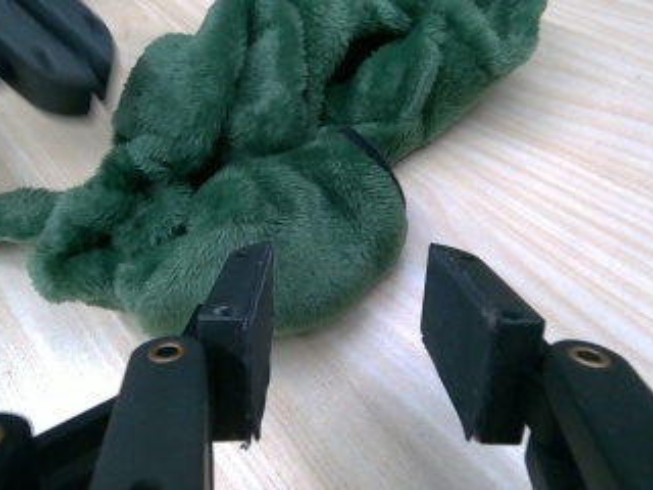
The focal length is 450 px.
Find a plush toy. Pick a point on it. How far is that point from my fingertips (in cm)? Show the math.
Where the fingertips would meet: pixel (340, 270), depth ≈ 11.2 cm
Plush toy: pixel (278, 107), depth ≈ 14.9 cm
Forward = object depth − fingertip depth = 14.9 − 11.2 = 3.7 cm
Right of the fingertips ≈ -1.8 cm
Down from the fingertips ≈ -5.3 cm
Distance = √(forward² + right² + down²) = √(3.7² + (-1.8)² + (-5.3)²) = 6.7 cm
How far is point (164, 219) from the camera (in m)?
0.14
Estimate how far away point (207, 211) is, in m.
0.14
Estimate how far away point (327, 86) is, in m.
0.18
